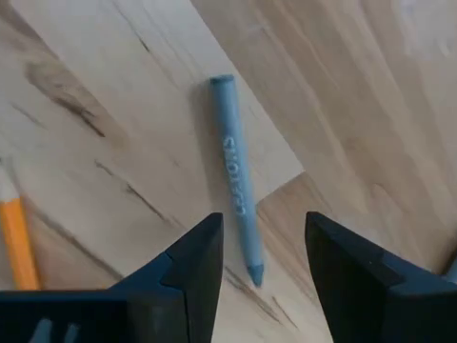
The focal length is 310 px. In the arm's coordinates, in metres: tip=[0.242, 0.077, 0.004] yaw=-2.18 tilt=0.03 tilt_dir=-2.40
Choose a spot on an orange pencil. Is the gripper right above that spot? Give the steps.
Orange pencil: at (15, 229)
Going straight down, the gripper lands at: (264, 205)
Offset right in the image: about -0.093 m
Offset up in the image: about -0.004 m
Image right, in the arm's axes = (cos(yaw), sin(yaw)) = (cos(-2.18), sin(-2.18)) = (-0.572, -0.820)
Image up, in the arm's axes = (-sin(yaw), cos(yaw)) = (0.820, -0.572)
Move = offset right * image right + offset up * image up = -0.093 * (-0.572, -0.820) + (-0.004) * (0.820, -0.572) = (0.050, 0.079) m
New position = tip + move = (0.242, 0.077) + (0.050, 0.079) = (0.292, 0.156) m
Distance to move = sqrt(0.050^2 + 0.079^2) = 0.093 m
Lined up (within 0.02 m)? 0.093 >= 0.02, so no
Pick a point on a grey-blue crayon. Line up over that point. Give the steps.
Grey-blue crayon: at (238, 176)
Going straight down, the gripper lands at: (264, 205)
Offset right in the image: about -0.010 m
Offset up in the image: about 0.014 m
Image right, in the arm's axes = (cos(yaw), sin(yaw)) = (cos(-2.18), sin(-2.18)) = (-0.572, -0.820)
Image up, in the arm's axes = (-sin(yaw), cos(yaw)) = (0.820, -0.572)
Move = offset right * image right + offset up * image up = -0.010 * (-0.572, -0.820) + 0.014 * (0.820, -0.572) = (0.017, 0.000) m
New position = tip + move = (0.242, 0.077) + (0.017, 0.000) = (0.259, 0.077) m
Distance to move = sqrt(0.017^2 + 0.000^2) = 0.017 m
Already lined up (within 0.02 m)? 0.017 < 0.02, so yes
